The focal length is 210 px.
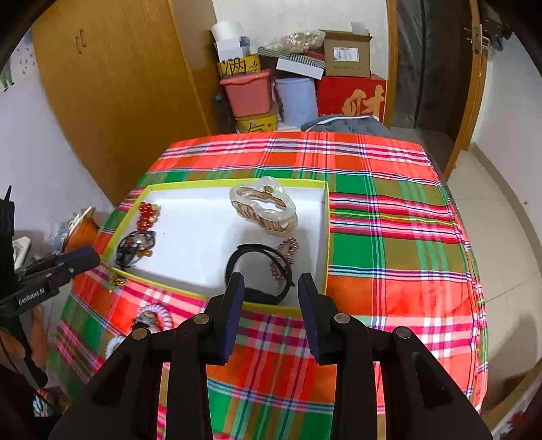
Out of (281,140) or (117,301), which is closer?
(117,301)

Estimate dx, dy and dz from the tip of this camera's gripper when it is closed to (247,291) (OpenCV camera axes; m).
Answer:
(-0.021, 0.021, 0.051)

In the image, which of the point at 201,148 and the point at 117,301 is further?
the point at 201,148

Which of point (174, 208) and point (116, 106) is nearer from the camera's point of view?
point (174, 208)

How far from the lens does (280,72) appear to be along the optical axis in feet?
2.493

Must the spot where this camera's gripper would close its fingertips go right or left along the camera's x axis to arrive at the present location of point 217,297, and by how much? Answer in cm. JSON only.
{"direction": "left", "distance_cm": 2.6}

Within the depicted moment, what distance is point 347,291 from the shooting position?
0.597ft

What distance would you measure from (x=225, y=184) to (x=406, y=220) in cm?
24.0

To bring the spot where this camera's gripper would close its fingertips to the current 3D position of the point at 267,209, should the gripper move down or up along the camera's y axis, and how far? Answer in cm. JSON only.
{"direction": "up", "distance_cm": 5.5}

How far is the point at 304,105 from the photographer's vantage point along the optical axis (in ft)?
2.867

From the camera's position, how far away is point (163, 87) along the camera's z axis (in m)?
0.542

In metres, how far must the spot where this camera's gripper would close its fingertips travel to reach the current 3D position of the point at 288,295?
0.067

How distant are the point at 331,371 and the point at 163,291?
194 mm

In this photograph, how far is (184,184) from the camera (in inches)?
11.15

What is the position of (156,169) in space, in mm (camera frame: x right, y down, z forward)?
(-242, -123, 387)

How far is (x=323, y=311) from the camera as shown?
8.4cm

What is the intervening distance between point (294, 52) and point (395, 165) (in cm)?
78.5

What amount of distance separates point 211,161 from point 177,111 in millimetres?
468

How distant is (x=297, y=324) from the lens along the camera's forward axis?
0.172 metres

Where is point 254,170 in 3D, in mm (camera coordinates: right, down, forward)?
(-24, -91, 321)

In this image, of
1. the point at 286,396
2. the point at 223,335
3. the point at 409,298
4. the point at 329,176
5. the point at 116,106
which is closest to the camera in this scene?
the point at 223,335

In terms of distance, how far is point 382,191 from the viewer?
252mm

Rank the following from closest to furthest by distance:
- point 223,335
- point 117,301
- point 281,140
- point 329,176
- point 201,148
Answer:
point 223,335 → point 117,301 → point 329,176 → point 281,140 → point 201,148

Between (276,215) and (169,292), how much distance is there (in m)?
0.148

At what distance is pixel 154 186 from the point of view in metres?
0.296

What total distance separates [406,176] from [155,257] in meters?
0.380

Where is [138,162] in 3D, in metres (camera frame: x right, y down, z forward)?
(-0.611, -0.302, 0.800)
